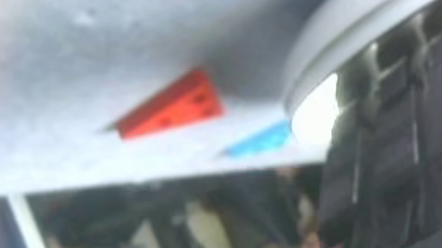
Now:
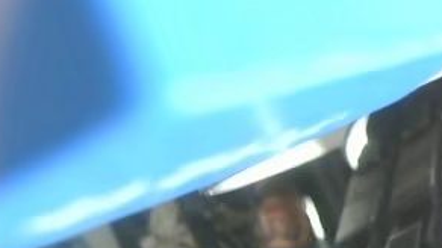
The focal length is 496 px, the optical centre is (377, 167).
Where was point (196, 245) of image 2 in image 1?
out of view
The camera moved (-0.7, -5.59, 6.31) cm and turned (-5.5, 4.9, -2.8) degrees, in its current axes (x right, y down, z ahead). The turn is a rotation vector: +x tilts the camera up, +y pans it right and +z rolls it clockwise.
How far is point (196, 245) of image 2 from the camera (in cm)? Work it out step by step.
Match in image 1: out of view, so can't triangulate
Depth by eye ~ 218.3 cm
